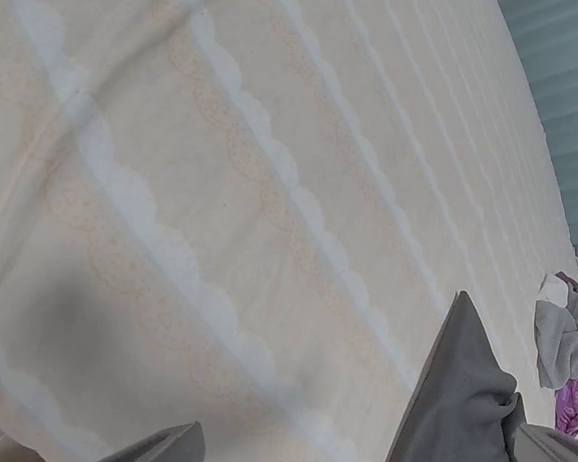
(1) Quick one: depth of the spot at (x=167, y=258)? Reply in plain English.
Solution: The depth is 13.6 cm.
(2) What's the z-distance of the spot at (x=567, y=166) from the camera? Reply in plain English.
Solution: About 127.2 cm.
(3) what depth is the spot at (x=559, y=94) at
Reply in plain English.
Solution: The spot at (x=559, y=94) sits about 115.0 cm away.
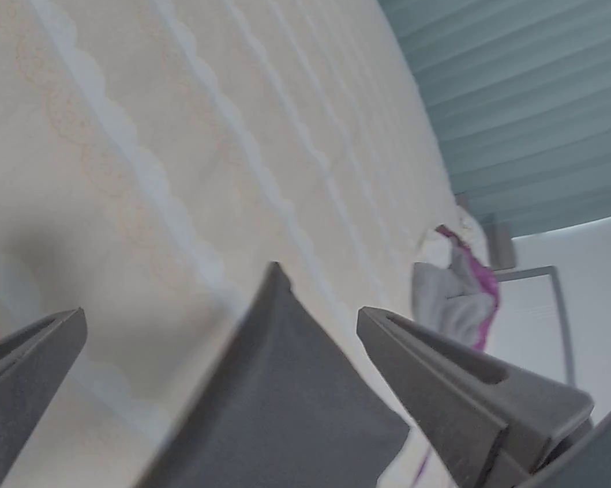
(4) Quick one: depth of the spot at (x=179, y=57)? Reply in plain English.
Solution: The depth is 14.1 cm.
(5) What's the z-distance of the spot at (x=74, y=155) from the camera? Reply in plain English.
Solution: About 9.4 cm.
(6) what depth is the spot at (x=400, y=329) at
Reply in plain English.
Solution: The spot at (x=400, y=329) sits about 9.0 cm away.
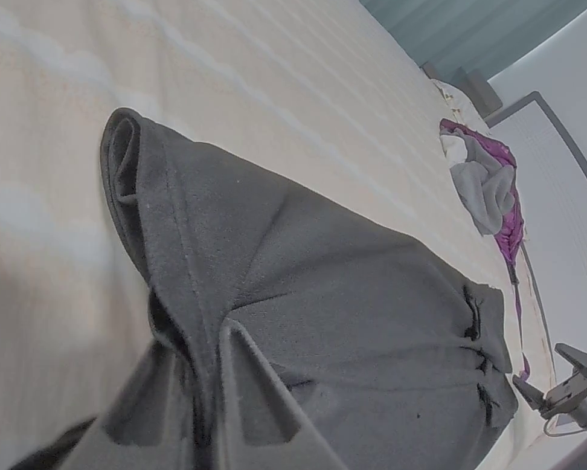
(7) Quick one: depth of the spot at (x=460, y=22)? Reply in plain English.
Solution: The depth is 143.5 cm.
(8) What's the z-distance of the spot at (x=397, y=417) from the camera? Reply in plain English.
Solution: About 19.5 cm.
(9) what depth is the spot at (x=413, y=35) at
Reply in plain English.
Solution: The spot at (x=413, y=35) sits about 152.0 cm away.
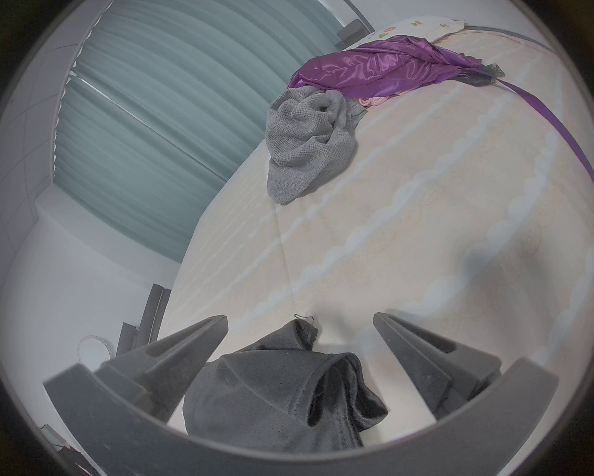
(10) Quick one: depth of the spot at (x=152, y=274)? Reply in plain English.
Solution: The depth is 171.4 cm.
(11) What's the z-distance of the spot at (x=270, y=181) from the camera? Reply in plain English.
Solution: About 27.7 cm.
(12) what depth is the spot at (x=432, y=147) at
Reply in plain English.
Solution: The spot at (x=432, y=147) sits about 11.6 cm away.
